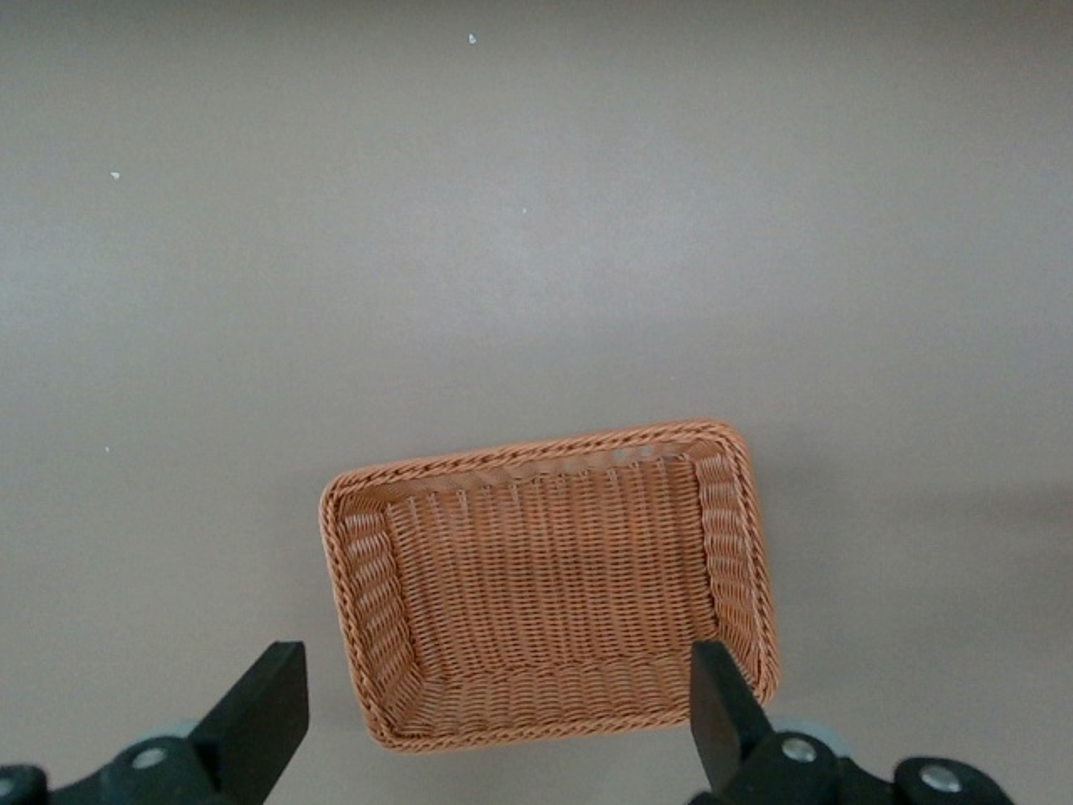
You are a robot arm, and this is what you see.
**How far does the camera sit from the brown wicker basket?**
Roughly 57.2 cm.

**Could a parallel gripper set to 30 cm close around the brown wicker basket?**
yep

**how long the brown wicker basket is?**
Estimated 34.1 cm.

